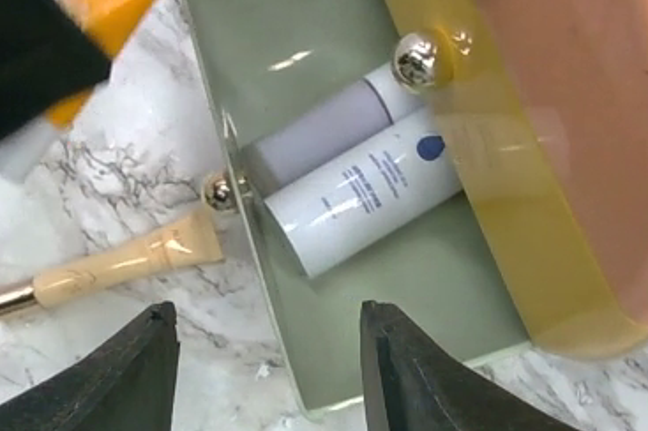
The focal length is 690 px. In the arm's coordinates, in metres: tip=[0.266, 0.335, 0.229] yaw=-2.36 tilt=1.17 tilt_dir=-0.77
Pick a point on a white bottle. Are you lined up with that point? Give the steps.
White bottle: pixel (392, 177)
Going straight down, the gripper lands at: (306, 387)
Gap right in the image ≈ 0.041 m
Gap up in the image ≈ 0.089 m
Image right, in the arm's axes = (cos(yaw), sin(yaw)) = (cos(-2.36), sin(-2.36)) = (-0.710, -0.704)
Image up, in the arm's axes = (-sin(yaw), cos(yaw)) = (0.704, -0.710)
Move = gap right · image right + gap up · image up = 0.041 · (-0.710, -0.704) + 0.089 · (0.704, -0.710) = (0.034, -0.092) m
Goal = tip + move = (0.266, 0.335) + (0.034, -0.092) = (0.300, 0.243) m
Distance to move = √(0.034² + (-0.092)²) = 0.098 m
Lined up (within 0.02 m)? 0.098 ≥ 0.02, so no
